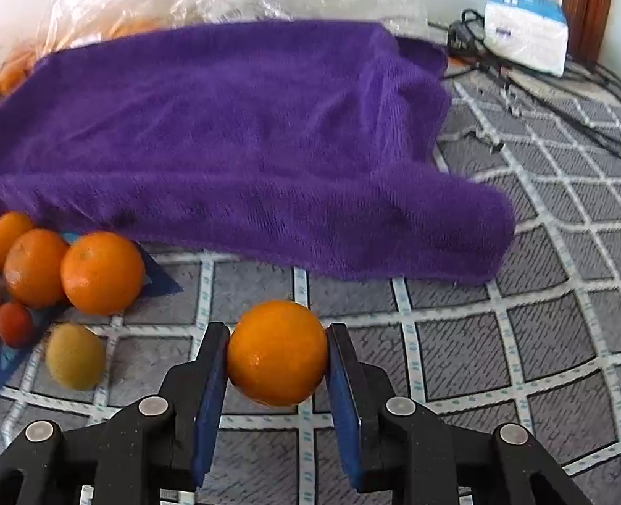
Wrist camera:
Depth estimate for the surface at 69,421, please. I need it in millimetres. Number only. 124
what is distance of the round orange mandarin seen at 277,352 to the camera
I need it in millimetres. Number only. 99
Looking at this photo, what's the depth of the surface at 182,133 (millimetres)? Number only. 230
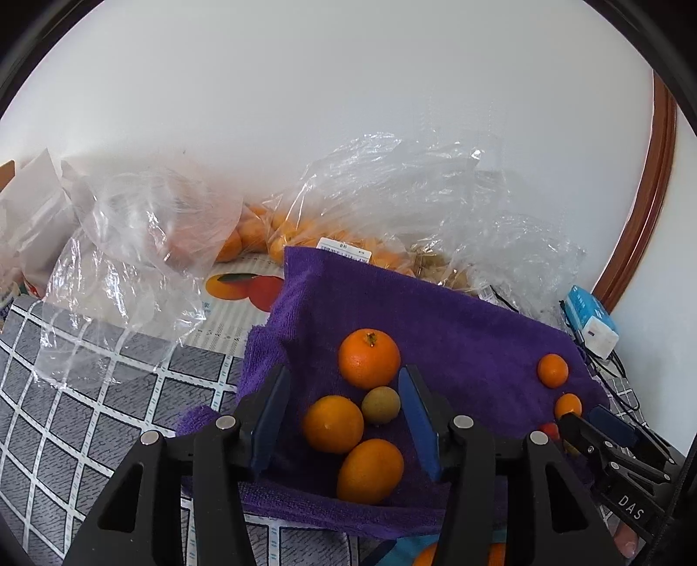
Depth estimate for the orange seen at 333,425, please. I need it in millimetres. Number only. 127
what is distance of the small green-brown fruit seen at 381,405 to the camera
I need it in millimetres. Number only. 153
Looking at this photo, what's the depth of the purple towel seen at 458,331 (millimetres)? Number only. 252
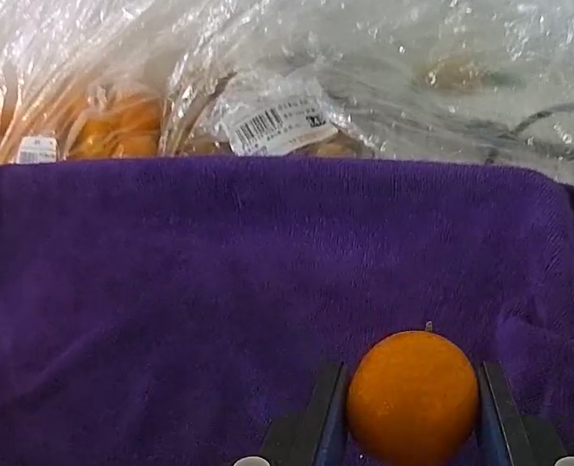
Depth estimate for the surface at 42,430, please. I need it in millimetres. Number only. 191
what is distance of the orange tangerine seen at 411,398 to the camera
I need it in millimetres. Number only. 98
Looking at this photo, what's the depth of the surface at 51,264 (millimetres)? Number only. 262
